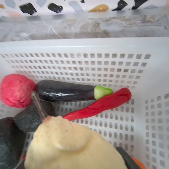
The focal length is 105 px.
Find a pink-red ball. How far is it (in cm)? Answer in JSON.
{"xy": [17, 90], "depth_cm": 19.9}
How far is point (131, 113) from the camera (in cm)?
20.8
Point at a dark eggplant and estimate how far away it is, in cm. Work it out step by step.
Pixel: (65, 90)
Edge pixels: (34, 89), (105, 95)
Apparent size = √((105 − 34)² + (95 − 89)²) = 71 px
Physical size ≈ 14.4 cm
Depth = focal length × physical size ÷ apparent size = 105 × 14.4 ÷ 71 = 21.3 cm
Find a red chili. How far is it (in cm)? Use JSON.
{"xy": [100, 104], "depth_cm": 19.9}
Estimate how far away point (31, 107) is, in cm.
19.2
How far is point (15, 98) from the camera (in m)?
0.199
